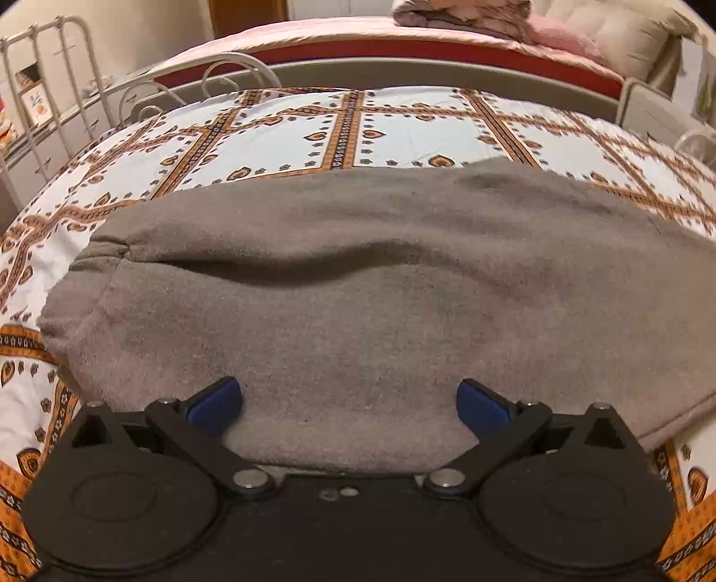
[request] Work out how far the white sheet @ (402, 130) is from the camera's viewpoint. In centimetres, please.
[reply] approx. 34.2 centimetres
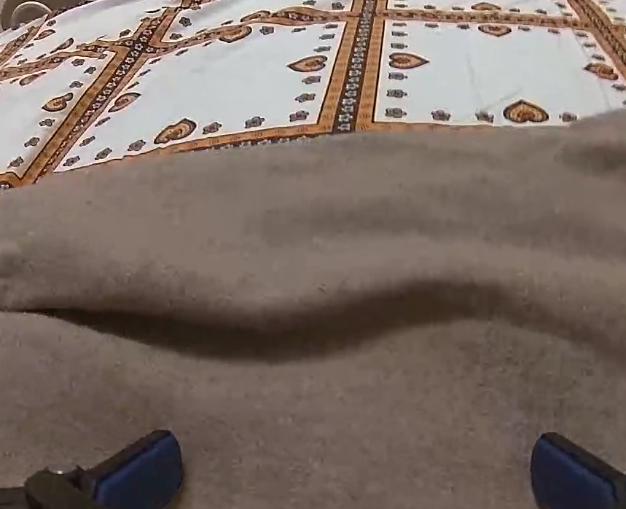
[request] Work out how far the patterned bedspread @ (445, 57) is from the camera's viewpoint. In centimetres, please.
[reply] approx. 33.5 centimetres
